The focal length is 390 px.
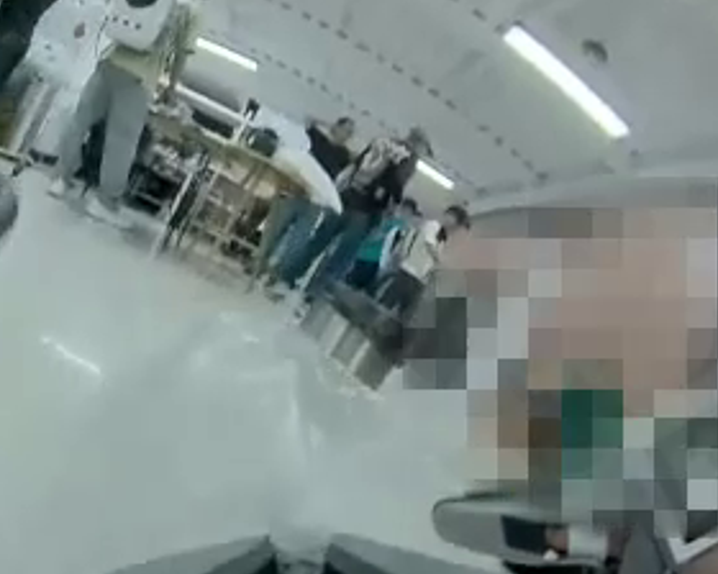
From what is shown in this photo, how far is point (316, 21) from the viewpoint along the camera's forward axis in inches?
160.61

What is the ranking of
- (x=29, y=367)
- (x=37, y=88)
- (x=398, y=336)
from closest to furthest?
(x=29, y=367) < (x=398, y=336) < (x=37, y=88)

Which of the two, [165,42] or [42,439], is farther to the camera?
[165,42]

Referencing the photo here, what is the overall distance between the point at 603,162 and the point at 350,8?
9.795 feet

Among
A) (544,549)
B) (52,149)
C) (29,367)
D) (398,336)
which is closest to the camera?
(544,549)

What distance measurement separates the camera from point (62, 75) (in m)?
2.356

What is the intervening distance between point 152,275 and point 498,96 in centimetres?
386.6

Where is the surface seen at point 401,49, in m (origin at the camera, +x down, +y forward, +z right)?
(-2.525, 3.945, 0.493)

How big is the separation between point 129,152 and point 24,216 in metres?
1.069

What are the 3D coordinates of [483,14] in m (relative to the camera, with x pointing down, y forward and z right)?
(-2.280, 2.967, 1.068)

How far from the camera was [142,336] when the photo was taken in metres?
0.728

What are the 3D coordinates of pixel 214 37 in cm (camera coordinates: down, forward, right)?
(-378.4, 513.4, -199.8)

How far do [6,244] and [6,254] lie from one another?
0.275 feet

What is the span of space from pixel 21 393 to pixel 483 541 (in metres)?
0.489

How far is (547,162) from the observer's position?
4417 millimetres

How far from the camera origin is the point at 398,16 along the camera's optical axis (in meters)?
3.487

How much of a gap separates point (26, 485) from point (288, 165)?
198.8cm

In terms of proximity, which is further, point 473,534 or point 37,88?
point 37,88

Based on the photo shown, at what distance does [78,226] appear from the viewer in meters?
1.434

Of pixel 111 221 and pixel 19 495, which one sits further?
pixel 111 221

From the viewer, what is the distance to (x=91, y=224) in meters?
1.656

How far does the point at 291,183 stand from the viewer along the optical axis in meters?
2.287

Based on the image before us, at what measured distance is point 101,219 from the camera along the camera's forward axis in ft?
6.436
